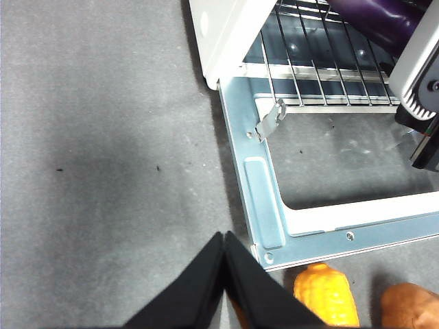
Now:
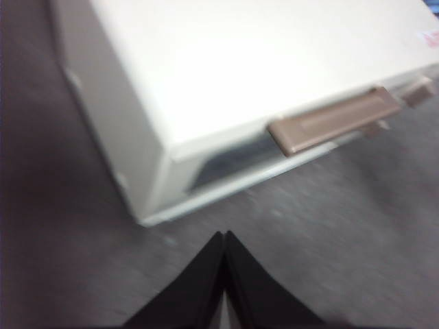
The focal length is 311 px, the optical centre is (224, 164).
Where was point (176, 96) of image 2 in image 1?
out of view
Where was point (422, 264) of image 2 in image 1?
out of view
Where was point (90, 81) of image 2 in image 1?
out of view
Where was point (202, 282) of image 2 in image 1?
on the gripper
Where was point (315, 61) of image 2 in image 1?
out of view
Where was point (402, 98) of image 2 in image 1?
out of view
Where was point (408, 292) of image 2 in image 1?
out of view
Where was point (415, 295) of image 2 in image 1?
out of view
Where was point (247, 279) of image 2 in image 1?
on the gripper
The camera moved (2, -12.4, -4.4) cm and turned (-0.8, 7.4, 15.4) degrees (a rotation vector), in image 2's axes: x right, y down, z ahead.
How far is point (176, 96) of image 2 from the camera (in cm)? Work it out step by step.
In image 1: out of view, so can't triangulate
Depth ≈ 17.7 cm
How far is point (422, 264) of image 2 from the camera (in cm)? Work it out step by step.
In image 1: out of view, so can't triangulate
Depth ≈ 45.3 cm
